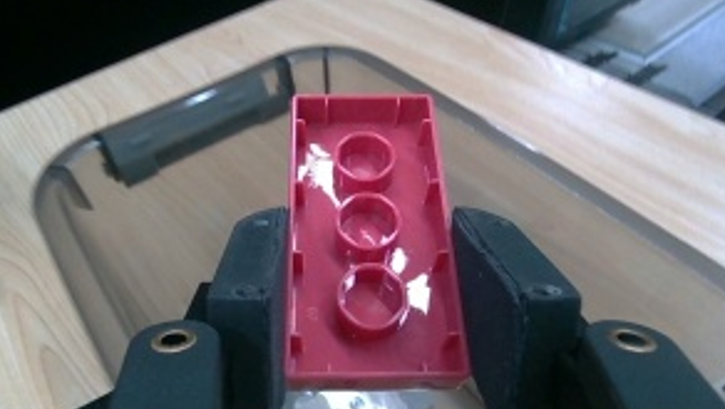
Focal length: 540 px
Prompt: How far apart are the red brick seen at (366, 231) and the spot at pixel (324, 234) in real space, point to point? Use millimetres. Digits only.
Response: 8

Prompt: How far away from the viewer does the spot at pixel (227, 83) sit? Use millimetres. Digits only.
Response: 250

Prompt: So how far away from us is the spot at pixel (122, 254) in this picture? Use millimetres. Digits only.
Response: 244

